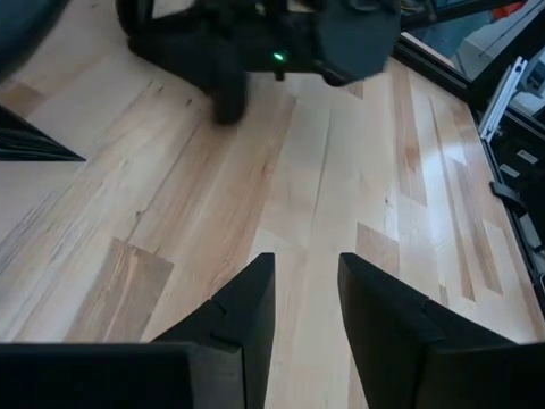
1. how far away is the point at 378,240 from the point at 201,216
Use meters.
~0.165 meters
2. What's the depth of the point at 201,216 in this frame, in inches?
10.4 inches.
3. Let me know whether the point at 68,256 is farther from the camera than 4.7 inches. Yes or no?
yes
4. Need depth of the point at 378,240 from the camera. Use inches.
Roughly 13.2 inches from the viewpoint.
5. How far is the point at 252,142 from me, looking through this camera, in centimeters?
34.1 centimeters from the camera.
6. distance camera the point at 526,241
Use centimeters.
I'd estimate 46.0 centimeters.
